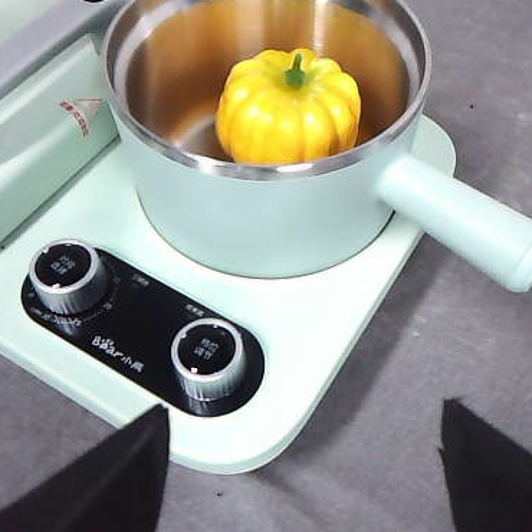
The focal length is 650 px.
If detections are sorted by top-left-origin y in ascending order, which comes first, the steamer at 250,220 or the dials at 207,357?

the steamer

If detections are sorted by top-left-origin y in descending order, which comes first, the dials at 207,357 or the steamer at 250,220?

the dials

